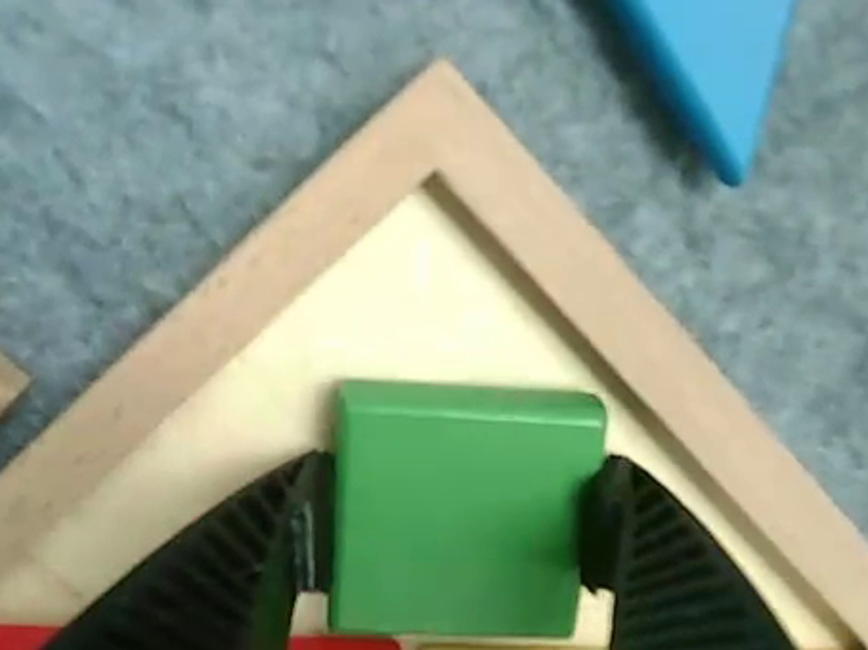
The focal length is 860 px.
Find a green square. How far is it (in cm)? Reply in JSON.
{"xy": [471, 434], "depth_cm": 11.1}
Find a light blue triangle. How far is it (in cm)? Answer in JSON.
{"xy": [721, 2], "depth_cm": 9.9}
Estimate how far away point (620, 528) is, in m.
0.101
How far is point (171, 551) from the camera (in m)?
0.099
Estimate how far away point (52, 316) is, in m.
0.116
